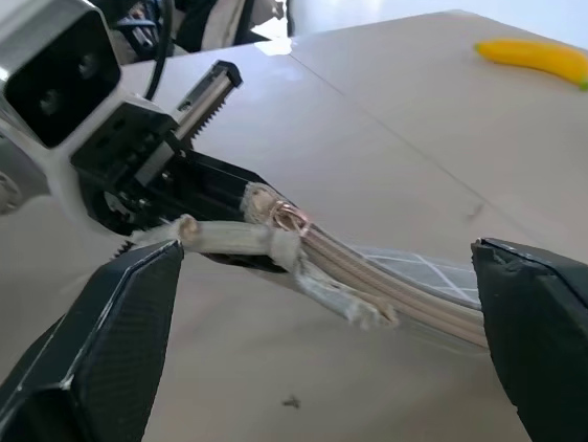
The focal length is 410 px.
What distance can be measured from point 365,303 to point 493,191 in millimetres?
268

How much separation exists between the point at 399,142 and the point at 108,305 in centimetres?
38.4

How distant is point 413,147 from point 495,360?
343 mm

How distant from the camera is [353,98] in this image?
1.632 ft

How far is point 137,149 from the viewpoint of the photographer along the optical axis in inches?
5.94

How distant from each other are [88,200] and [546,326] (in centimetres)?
15.5

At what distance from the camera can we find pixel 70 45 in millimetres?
122

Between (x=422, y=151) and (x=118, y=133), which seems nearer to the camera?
(x=118, y=133)

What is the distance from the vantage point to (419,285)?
136mm

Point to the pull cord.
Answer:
[232, 238]

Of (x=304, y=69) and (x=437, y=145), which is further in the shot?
(x=304, y=69)

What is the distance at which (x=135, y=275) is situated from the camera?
0.074 meters

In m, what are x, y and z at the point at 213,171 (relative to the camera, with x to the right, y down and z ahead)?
(-0.031, -0.019, 0.160)

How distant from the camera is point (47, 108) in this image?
0.424 ft

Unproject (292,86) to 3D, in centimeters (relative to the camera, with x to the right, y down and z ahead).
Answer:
(-0.2, -17.4, 53.0)

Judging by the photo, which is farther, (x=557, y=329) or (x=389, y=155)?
(x=389, y=155)

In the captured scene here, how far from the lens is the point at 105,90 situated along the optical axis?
0.145m

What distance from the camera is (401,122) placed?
1.469 ft
